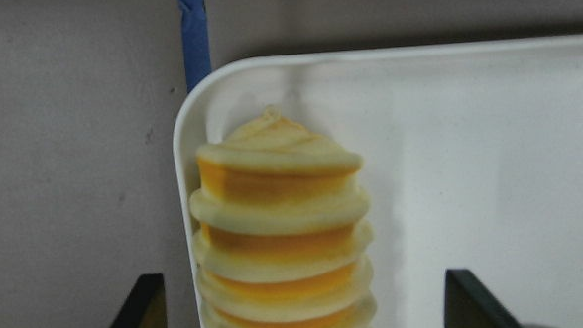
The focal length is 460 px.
### Sideways distance, fingertips to the plate at (465, 130), in mm? No need to be exact. Return JSON. Positive means right.
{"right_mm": 64}

### How far forward is the plate at (465, 130), measured from the fingertips along where the gripper points, in mm? No need to be exact. Return JSON.
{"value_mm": 23}

### Say whether I should move up or down, in my camera's view, to point at the plate at (465, 130). Return JSON.
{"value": "up"}

